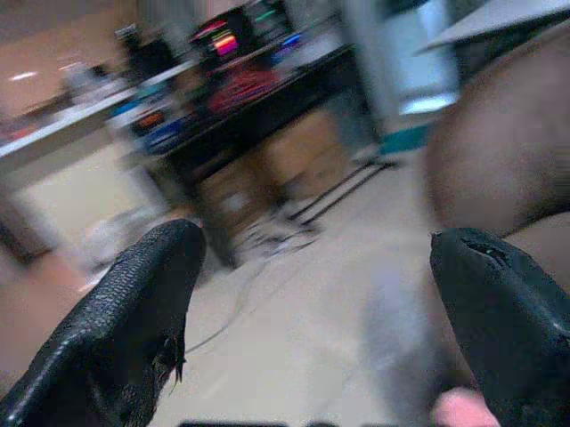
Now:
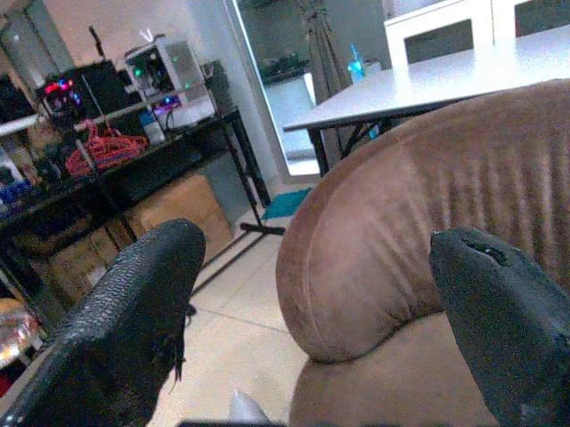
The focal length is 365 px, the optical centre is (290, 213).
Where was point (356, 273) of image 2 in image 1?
[495, 167]
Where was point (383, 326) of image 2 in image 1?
[516, 217]
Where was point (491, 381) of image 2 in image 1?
on the gripper
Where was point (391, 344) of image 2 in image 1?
[523, 233]
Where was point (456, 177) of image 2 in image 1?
out of view
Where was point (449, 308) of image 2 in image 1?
on the gripper
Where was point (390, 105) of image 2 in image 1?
[536, 14]
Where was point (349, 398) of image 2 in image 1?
hidden
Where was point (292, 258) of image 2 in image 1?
[436, 154]
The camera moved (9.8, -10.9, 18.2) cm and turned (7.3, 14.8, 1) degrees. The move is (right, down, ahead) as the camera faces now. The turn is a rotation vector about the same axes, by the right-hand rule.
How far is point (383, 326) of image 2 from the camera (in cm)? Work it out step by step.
Same point in image 1: (516, 217)
Lens distortion: small
Without the rotation = (516, 217) rotated by (-7.3, -14.8, -1) degrees = (403, 258)
Shift in y = 258 - 326 = -68 px
Pixels from centre = 258 - 213 = 45 px
Depth = (focal length * move down - pixels from centre * move ahead) / shift = (365 * (-10.9) - 45 * 18.2) / (-68) = (-3978.5 - 819) / (-68) = -4797.5 / (-68) = 70.6 cm
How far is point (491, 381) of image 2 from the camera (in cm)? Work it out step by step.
Same point in image 1: it moves with the camera, so can't triangulate
Depth ≈ 7.6 cm
